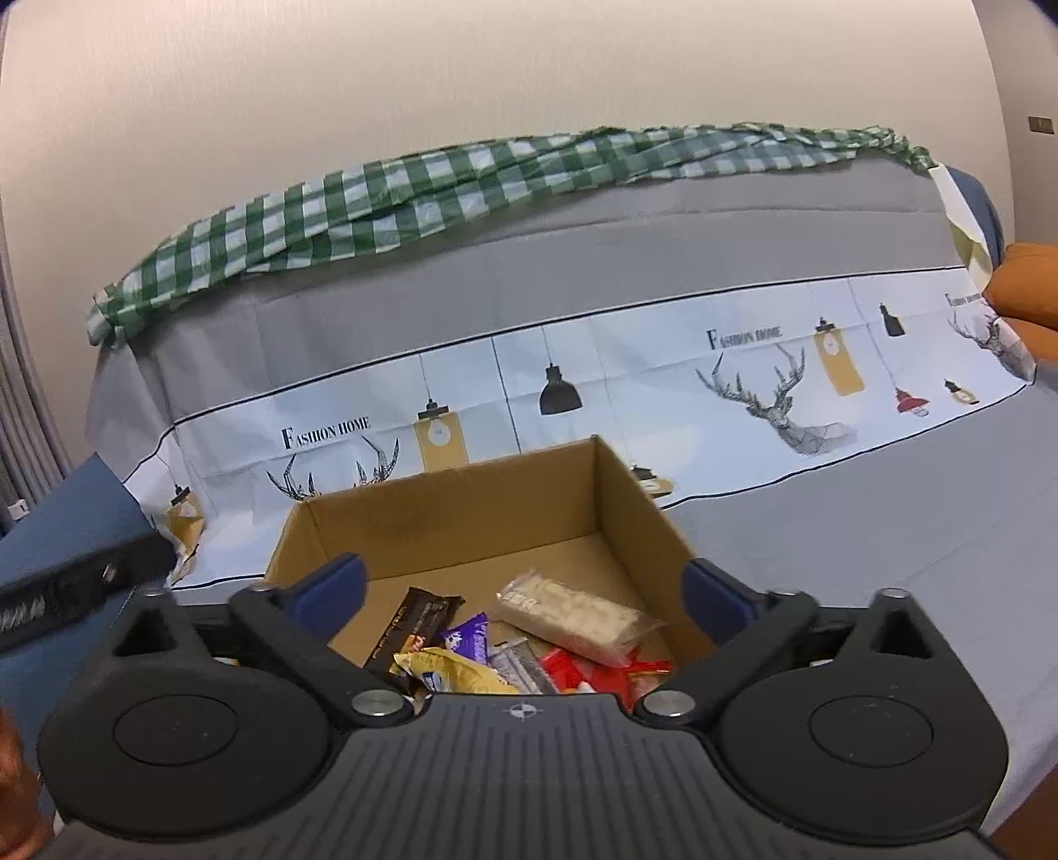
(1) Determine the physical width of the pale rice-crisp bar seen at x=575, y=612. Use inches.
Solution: 1.7 inches
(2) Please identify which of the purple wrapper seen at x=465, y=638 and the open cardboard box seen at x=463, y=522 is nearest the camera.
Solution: The purple wrapper
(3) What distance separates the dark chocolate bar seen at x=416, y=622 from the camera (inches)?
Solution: 14.7 inches
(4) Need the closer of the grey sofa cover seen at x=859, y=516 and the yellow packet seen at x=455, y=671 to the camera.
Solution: The yellow packet
